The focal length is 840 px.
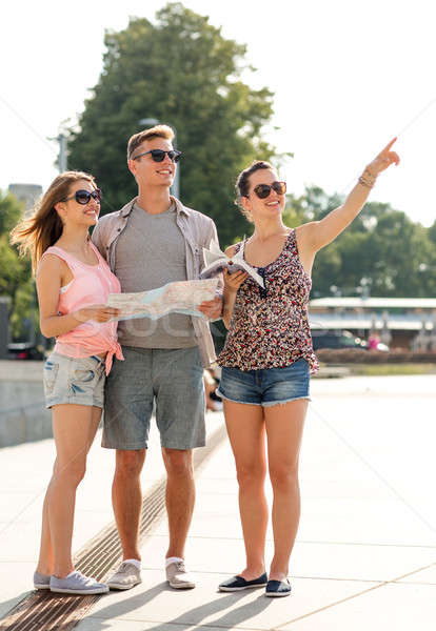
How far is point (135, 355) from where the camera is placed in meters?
4.04

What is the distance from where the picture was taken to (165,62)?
93.4 ft

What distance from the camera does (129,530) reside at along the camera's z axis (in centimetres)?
406

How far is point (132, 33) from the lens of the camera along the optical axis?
29.9 metres

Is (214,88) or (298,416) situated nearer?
(298,416)

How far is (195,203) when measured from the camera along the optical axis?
26125mm

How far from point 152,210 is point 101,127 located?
78.5 feet

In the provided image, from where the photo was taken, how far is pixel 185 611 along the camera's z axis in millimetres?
3545

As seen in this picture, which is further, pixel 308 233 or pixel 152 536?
pixel 152 536

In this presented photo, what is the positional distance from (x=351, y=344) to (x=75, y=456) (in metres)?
38.4

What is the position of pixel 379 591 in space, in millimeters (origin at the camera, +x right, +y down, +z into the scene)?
(732, 1251, 3812)

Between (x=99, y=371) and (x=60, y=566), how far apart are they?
90 centimetres

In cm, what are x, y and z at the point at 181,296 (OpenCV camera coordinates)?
(-16, -9, 373)

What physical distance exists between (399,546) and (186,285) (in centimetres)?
206

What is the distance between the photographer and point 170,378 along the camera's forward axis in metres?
4.04

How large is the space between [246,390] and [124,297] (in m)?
0.72

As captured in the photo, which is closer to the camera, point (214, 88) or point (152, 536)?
point (152, 536)

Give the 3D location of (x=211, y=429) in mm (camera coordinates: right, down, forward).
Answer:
(-89, 1486, 10953)

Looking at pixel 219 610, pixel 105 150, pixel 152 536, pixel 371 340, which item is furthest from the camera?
pixel 371 340

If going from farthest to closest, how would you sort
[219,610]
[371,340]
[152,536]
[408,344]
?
[408,344]
[371,340]
[152,536]
[219,610]

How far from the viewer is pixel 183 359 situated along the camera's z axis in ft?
13.4

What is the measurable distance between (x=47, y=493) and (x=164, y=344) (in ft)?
2.90

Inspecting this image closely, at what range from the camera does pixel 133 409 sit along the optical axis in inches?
158
